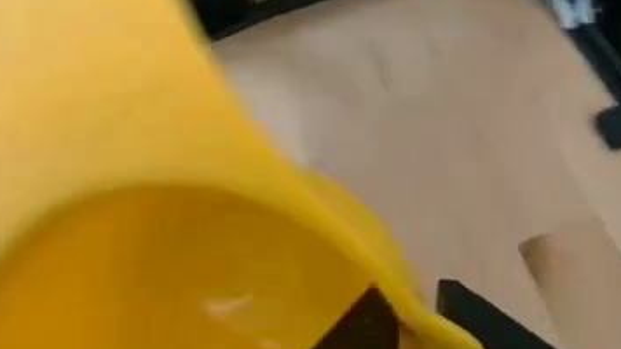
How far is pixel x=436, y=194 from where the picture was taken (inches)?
12.4in

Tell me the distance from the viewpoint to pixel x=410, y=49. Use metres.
0.393m

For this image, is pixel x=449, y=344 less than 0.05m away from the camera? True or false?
False

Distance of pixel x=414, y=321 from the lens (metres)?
0.079m

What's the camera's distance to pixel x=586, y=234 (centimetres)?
27.7cm

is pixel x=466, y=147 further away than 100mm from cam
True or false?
True

